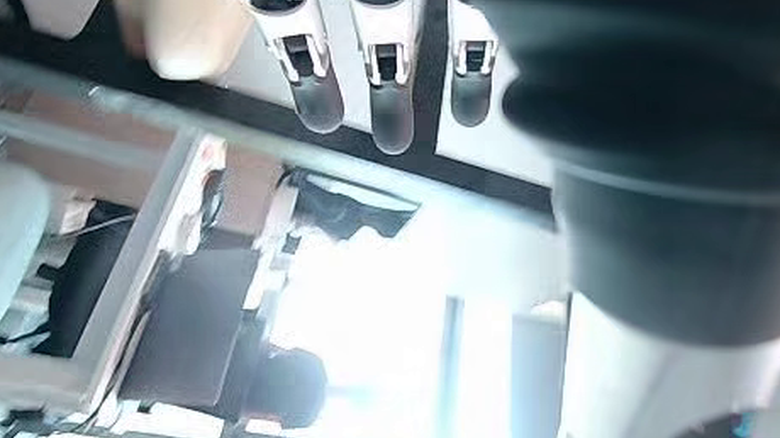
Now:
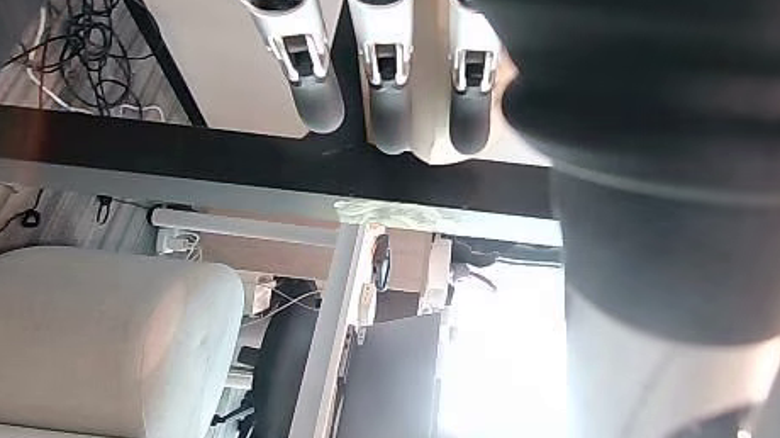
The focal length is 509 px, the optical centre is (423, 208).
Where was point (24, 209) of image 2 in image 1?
out of view
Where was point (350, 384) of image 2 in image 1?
[156, 306]
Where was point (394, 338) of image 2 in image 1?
[210, 266]
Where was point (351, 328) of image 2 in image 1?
[165, 253]
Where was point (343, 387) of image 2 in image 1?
[146, 306]
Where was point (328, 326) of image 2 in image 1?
[137, 245]
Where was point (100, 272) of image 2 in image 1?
out of view
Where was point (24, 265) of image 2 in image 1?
out of view
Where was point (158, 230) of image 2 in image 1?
out of view
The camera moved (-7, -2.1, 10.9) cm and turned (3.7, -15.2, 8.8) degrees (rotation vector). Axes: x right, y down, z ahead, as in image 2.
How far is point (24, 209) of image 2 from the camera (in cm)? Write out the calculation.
Match in image 1: out of view, so can't triangulate
Depth by eye ≈ 95.8 cm
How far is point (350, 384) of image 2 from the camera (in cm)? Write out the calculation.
Match in image 1: (156, 306)
Lens distortion: small
Without the rotation = (156, 306) rotated by (-3.7, 15.2, -8.8) degrees = (326, 357)
Disparity in y = 357 - 384 = -27 px
Pixels from centre = 357 - 208 = 149 px
Depth = (focal length × move down - pixels from centre × move ahead) / disparity = (509 × (-2.1) - 149 × 10.9) / (-27) = (-1068.9 - 1624.1) / (-27) = -2693 / (-27) = 99.7 cm
